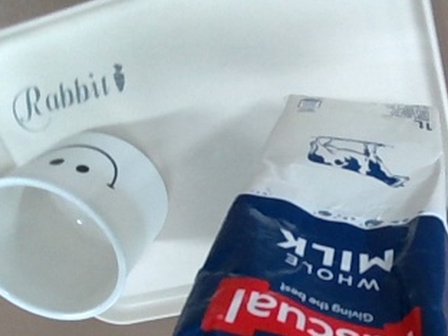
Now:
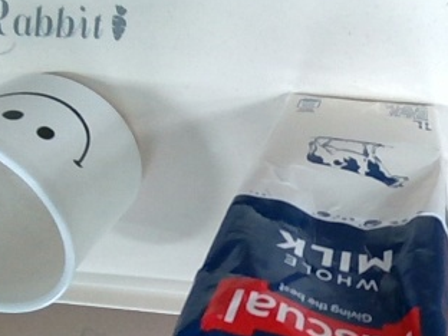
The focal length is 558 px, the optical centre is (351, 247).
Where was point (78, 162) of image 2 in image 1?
[111, 185]
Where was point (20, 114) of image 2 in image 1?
[62, 160]
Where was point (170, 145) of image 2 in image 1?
[183, 164]
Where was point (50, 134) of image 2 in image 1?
[86, 169]
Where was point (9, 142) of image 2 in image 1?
[57, 178]
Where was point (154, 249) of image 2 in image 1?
[195, 257]
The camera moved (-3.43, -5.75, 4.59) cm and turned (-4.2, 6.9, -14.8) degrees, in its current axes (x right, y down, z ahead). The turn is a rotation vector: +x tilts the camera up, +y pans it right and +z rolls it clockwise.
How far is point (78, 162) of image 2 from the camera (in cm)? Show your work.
Same point in image 1: (111, 185)
Lens distortion: small
Corrected for the turn = (111, 185) rotated by (4.2, -6.9, 14.8) degrees = (55, 65)
Shift in y = 65 - 162 = -97 px
Pixels from centre = 65 - 247 = -182 px
Depth = (focal length * move down - pixels from centre * move ahead) / shift = (558 * (-5.75) - (-182) * 4.59) / (-97) = (-3208.5 - (-835.38)) / (-97) = -2373.12 / (-97) = 24.5 cm
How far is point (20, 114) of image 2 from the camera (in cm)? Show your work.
Same point in image 1: (62, 160)
Lens distortion: small
Corrected for the turn = (62, 160) rotated by (4.2, -6.9, 14.8) degrees = (6, 23)
Shift in y = 23 - 114 = -91 px
Pixels from centre = 23 - 247 = -224 px
Depth = (focal length * move down - pixels from centre * move ahead) / shift = (558 * (-5.75) - (-224) * 4.59) / (-91) = (-3208.5 - (-1028.16)) / (-91) = -2180.34 / (-91) = 24.0 cm
